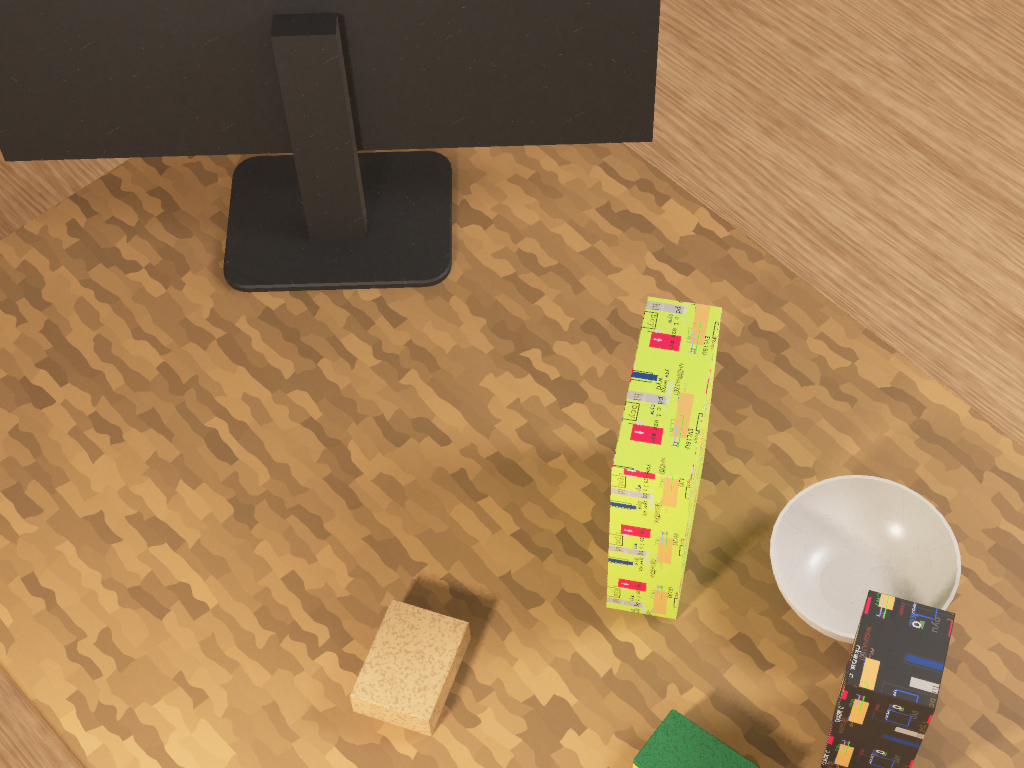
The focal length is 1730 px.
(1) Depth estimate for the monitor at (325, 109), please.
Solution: 153cm from the camera.
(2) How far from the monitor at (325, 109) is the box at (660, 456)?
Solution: I'd say 48cm.
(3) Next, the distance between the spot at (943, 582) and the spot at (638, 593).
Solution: About 25cm apart.
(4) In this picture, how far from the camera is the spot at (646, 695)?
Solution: Roughly 141cm.
